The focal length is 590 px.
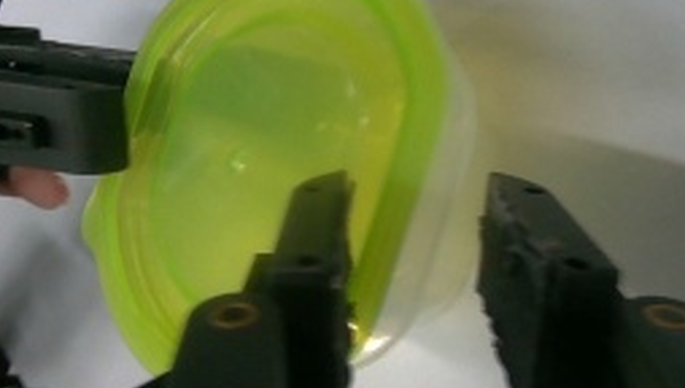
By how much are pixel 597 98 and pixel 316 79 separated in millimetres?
72

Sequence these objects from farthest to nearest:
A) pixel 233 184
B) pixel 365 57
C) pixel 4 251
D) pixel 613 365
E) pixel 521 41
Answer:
1. pixel 4 251
2. pixel 521 41
3. pixel 233 184
4. pixel 365 57
5. pixel 613 365

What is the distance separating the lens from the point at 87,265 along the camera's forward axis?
29.6 centimetres

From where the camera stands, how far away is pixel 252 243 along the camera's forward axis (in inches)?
5.02

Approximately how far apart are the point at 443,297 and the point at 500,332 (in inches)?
2.62

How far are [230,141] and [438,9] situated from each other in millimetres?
80

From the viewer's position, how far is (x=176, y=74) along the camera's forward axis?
6.13 inches

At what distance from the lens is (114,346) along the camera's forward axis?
0.265m

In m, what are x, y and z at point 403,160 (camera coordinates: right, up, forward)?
(0.009, 0.005, 0.086)

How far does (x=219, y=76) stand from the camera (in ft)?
0.474

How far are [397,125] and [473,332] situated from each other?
0.265 ft

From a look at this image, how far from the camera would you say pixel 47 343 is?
0.309m

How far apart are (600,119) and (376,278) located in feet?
0.271

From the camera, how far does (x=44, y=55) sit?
180mm

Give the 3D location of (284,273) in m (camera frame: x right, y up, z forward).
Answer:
(-0.007, -0.010, 0.075)

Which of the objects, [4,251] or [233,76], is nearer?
[233,76]

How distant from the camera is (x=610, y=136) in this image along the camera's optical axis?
0.138 m

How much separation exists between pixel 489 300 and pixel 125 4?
0.294 meters

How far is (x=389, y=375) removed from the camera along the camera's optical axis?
0.543 ft

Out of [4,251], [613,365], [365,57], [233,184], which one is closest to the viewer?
[613,365]

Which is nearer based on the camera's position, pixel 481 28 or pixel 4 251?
pixel 481 28

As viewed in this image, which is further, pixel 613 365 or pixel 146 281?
pixel 146 281

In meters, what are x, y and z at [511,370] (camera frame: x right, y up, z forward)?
(0.025, -0.027, 0.087)
